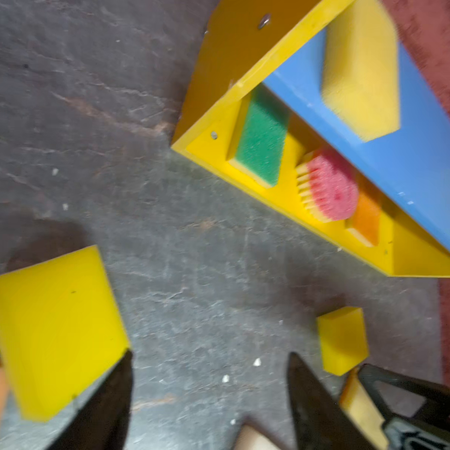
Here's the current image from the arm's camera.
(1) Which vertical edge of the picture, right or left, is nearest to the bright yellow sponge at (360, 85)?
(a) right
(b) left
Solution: (a) right
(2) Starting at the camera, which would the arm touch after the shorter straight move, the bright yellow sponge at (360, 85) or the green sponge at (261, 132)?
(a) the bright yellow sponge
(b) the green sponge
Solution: (a) the bright yellow sponge
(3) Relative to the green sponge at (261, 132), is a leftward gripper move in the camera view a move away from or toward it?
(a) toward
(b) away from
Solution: (b) away from
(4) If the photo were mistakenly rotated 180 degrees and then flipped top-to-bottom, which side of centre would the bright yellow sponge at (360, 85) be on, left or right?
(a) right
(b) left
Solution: (b) left
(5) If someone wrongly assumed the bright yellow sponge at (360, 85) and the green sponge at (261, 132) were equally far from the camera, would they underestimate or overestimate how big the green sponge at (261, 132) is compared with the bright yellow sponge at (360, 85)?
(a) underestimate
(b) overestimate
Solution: (a) underestimate
